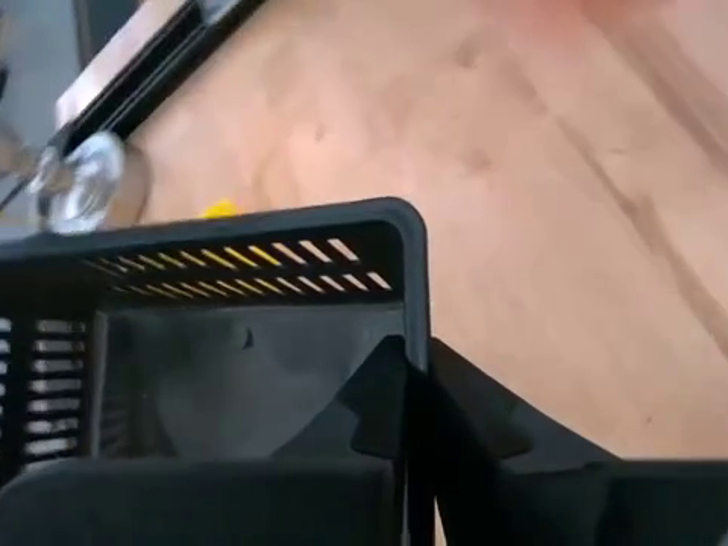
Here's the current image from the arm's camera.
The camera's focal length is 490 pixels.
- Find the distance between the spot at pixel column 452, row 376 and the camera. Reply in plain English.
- The spot at pixel column 452, row 376 lies at roughly 8.2 cm from the camera.
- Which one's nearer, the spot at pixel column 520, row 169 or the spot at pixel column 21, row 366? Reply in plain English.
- Between the spot at pixel column 520, row 169 and the spot at pixel column 21, row 366, the one closer to the camera is the spot at pixel column 21, row 366.
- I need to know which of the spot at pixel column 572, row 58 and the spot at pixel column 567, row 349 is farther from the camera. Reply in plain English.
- Seen from the camera, of the spot at pixel column 572, row 58 and the spot at pixel column 567, row 349 the further one is the spot at pixel column 572, row 58.
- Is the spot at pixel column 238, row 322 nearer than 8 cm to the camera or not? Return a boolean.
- False
